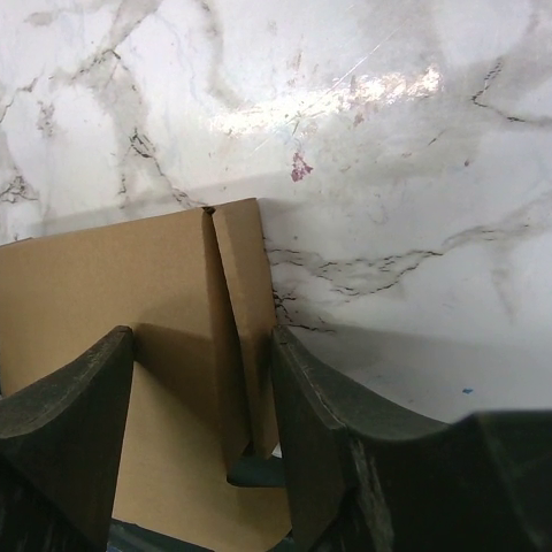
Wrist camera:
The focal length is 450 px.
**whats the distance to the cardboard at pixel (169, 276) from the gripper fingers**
around 0.024 m

